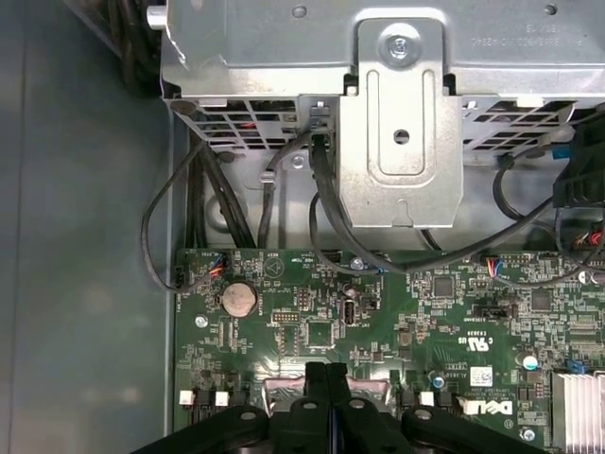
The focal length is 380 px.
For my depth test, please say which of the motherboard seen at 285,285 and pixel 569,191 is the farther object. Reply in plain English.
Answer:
Probably the motherboard seen at 285,285.
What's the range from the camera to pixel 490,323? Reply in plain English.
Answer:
Looks like 22.3 cm.
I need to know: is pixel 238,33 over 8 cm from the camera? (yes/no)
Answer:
Yes.
